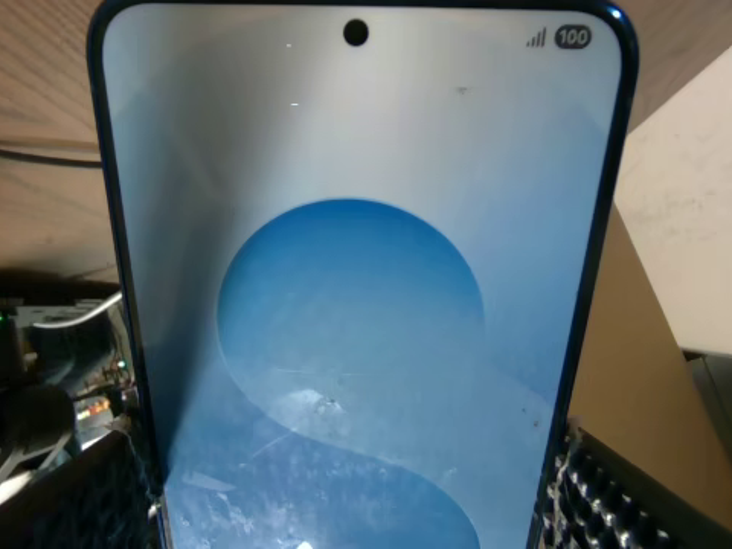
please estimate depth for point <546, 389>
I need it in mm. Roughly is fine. ~86 mm
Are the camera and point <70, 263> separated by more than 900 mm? no
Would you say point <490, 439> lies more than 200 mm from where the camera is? no
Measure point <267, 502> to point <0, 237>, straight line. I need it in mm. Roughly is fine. ~379 mm
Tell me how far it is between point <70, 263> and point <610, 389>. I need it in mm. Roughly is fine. ~837 mm
